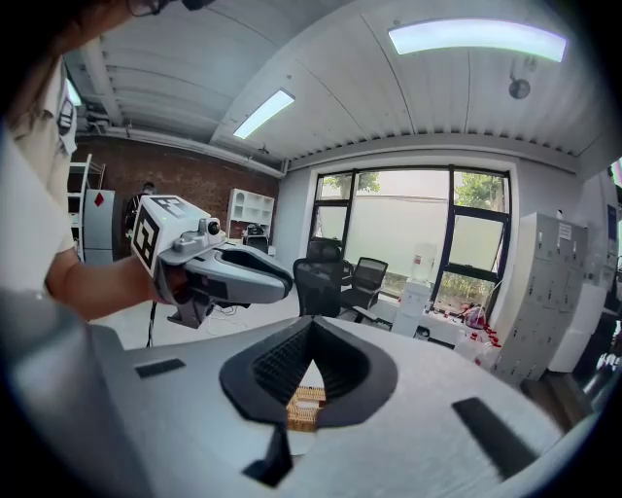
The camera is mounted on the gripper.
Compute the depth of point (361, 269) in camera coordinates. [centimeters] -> 223.1cm.
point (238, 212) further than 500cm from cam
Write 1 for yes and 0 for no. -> 0
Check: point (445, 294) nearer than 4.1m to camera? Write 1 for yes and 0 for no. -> 1
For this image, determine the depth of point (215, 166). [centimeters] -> 252.9cm.
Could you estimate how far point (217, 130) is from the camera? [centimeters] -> 179.2cm.
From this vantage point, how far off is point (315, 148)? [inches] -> 105.6in.
